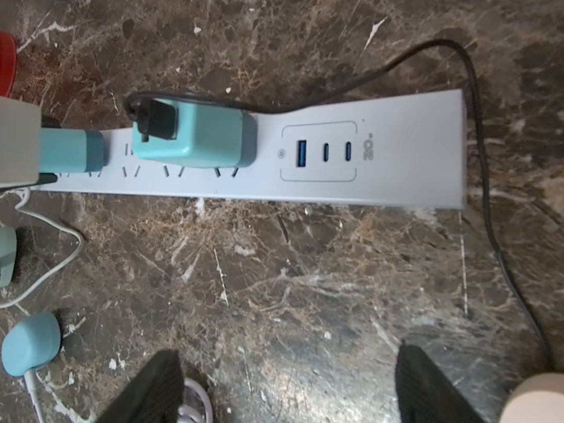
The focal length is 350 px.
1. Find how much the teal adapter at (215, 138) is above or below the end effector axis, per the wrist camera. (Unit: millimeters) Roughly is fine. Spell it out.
Up: thirty-one millimetres.
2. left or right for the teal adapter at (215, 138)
Left.
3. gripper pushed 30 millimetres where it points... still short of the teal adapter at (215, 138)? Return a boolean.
True
